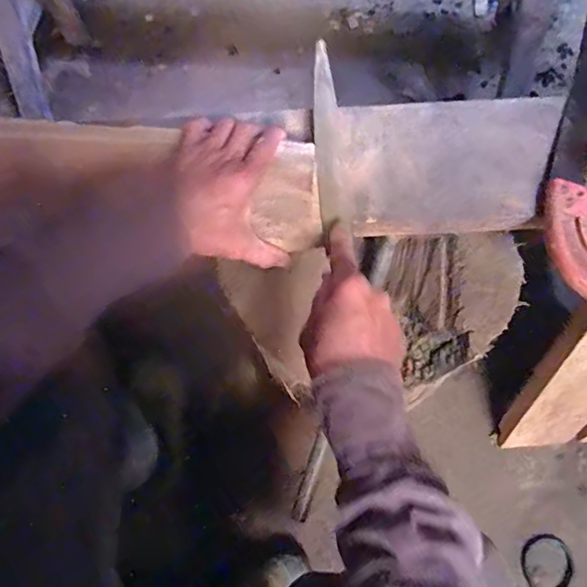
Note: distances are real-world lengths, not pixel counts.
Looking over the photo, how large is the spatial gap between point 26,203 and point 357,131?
0.353 metres

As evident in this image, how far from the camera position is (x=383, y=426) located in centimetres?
31.3

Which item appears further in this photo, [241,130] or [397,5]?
[397,5]

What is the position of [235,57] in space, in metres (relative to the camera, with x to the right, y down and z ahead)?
(-0.139, -0.564, 1.148)

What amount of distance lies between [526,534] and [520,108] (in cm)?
72.2

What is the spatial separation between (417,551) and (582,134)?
0.464m

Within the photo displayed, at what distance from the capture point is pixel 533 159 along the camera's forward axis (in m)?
0.501

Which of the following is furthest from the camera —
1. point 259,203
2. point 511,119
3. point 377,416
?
point 511,119

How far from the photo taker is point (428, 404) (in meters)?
0.870

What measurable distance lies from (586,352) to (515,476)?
0.360m

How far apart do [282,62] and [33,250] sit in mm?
864

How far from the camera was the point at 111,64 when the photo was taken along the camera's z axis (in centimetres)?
114.7

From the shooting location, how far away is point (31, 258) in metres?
0.504

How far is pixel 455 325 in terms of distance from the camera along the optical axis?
545 millimetres

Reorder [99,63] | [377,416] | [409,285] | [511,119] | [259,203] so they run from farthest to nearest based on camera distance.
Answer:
[99,63] → [409,285] → [511,119] → [259,203] → [377,416]

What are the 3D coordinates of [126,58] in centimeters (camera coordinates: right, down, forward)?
(-40.3, -56.8, 115.8)

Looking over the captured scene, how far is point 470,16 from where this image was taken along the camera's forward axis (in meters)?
1.213

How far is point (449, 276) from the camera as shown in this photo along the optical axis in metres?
0.564

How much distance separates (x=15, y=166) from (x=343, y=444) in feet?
1.383

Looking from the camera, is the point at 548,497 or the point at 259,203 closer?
the point at 259,203

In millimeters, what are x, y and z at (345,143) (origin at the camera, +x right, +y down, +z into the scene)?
(55, -157, 501)

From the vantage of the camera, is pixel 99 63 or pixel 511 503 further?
pixel 99 63

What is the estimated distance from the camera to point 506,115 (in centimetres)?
52.5
